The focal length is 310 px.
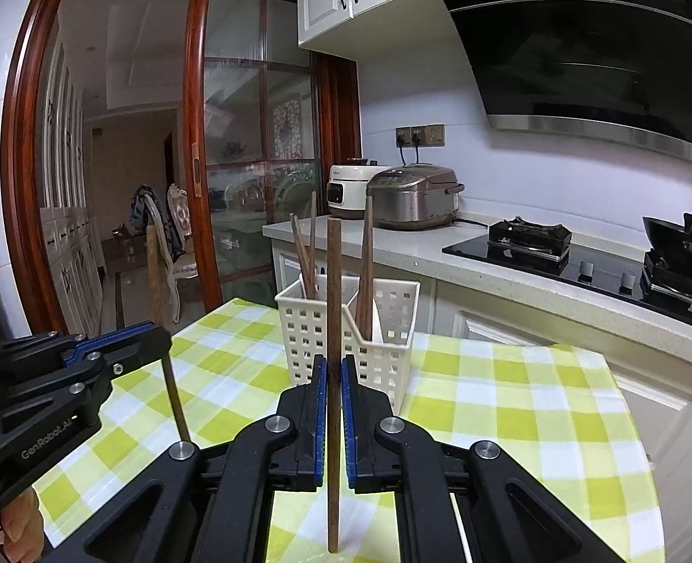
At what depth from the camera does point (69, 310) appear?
112.9 cm

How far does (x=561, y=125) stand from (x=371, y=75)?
96.2 cm

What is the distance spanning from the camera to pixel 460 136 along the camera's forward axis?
1069mm

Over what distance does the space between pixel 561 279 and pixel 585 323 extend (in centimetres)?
11.4

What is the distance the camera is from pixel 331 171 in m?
1.241

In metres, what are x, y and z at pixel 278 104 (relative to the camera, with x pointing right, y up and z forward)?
(-0.312, 0.851, 1.261)

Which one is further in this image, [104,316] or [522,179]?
[104,316]

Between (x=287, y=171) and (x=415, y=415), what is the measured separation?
1325mm

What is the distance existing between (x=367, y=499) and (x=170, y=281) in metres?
2.317

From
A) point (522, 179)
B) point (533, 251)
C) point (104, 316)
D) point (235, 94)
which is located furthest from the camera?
point (104, 316)

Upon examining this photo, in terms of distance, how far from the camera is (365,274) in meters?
0.355

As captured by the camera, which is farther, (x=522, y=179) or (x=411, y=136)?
(x=411, y=136)

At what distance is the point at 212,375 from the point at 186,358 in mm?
83

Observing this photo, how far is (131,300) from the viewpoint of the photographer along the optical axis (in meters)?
2.713

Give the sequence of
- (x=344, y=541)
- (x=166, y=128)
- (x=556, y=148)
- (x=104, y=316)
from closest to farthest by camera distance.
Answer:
(x=344, y=541) → (x=556, y=148) → (x=104, y=316) → (x=166, y=128)

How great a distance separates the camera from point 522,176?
93.2cm

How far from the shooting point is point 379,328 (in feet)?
1.170

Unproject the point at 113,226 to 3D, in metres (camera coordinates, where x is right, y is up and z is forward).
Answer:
(-3.924, 0.970, 4.036)

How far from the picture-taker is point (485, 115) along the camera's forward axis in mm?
958

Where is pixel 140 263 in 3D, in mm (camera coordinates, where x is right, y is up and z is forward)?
(-3337, 312, 4152)

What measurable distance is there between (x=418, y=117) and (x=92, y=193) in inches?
197.79

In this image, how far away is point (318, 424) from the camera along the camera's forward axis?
79 millimetres

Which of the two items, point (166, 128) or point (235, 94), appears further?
point (166, 128)
